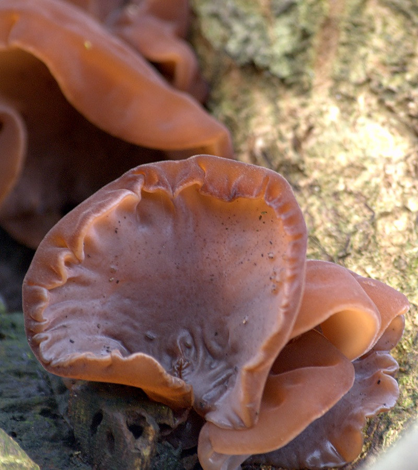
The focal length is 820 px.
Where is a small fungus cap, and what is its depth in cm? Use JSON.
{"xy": [173, 285], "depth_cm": 14.5}
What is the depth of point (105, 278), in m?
0.143
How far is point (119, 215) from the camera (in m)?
0.143
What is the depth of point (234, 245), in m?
0.141
